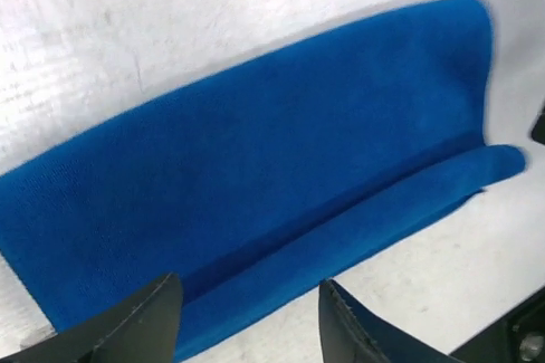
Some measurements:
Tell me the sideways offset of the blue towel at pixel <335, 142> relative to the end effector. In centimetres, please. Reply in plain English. Lining my fingers up with the blue towel at pixel <335, 142> takes a sideways move of 4.7 cm to the right.
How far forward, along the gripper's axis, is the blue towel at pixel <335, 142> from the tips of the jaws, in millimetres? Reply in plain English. The approach-axis offset between the TCP and the blue towel at pixel <335, 142> is 130 mm.
